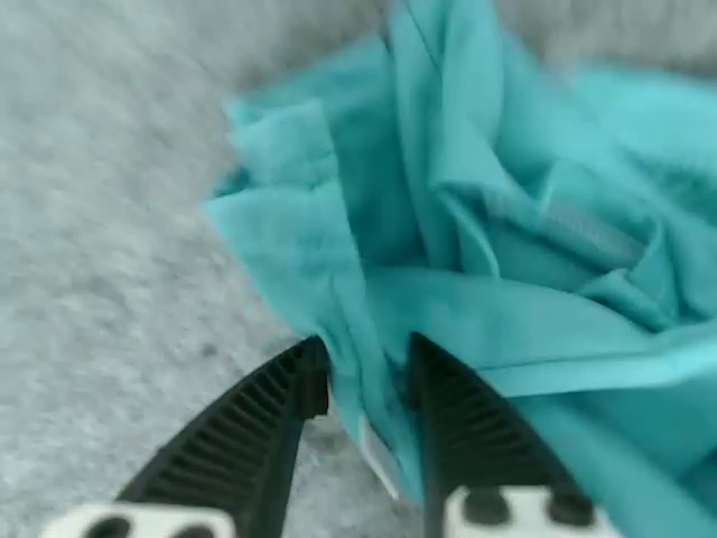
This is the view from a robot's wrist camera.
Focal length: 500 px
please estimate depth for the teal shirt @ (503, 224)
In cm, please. Roughly 14.7 cm from the viewpoint.
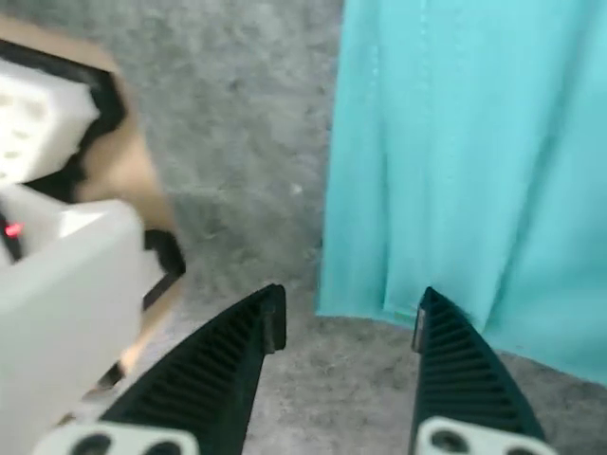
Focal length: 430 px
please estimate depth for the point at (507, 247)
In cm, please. Roughly 12.2 cm from the viewpoint.
